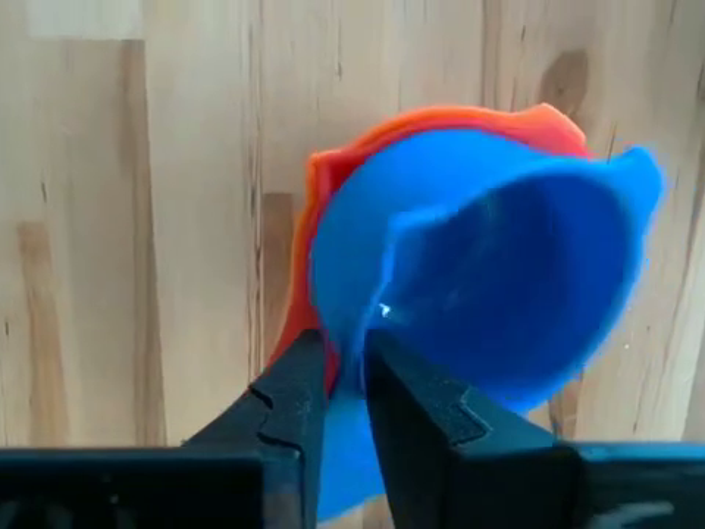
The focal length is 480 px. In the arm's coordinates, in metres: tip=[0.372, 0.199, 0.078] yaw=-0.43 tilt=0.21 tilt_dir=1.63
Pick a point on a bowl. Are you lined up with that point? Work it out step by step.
Bowl: at (348, 360)
Going straight down, the gripper lands at: (347, 346)
Offset right in the image ≈ 0.000 m
Offset up in the image ≈ 0.001 m
Image right, in the arm's axes = (cos(yaw), sin(yaw)) = (cos(-0.43), sin(-0.43)) = (0.909, -0.417)
Image up, in the arm's axes = (-sin(yaw), cos(yaw)) = (0.417, 0.909)
Move = offset right * image right + offset up * image up = 0.000 * (0.909, -0.417) + 0.001 * (0.417, 0.909) = (0.000, 0.001) m
New position = tip + move = (0.372, 0.199) + (0.000, 0.001) = (0.372, 0.200) m
Length of the move = sqrt(0.000^2 + 0.001^2) = 0.001 m
Lined up (within 0.02 m)? 0.001 < 0.02, so yes
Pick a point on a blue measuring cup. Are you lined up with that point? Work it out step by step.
Blue measuring cup: at (485, 279)
Going straight down, the gripper lands at: (347, 346)
Offset right in the image ≈ 0.040 m
Offset up in the image ≈ 0.008 m
Image right, in the arm's axes = (cos(yaw), sin(yaw)) = (cos(-0.43), sin(-0.43)) = (0.909, -0.417)
Image up, in the arm's axes = (-sin(yaw), cos(yaw)) = (0.417, 0.909)
Move = offset right * image right + offset up * image up = 0.040 * (0.909, -0.417) + 0.008 * (0.417, 0.909) = (0.040, -0.009) m
New position = tip + move = (0.372, 0.199) + (0.040, -0.009) = (0.412, 0.190) m
Length of the move = sqrt(0.040^2 + (-0.009)^2) = 0.041 m
Lined up (within 0.02 m)? 0.041 >= 0.02, so no
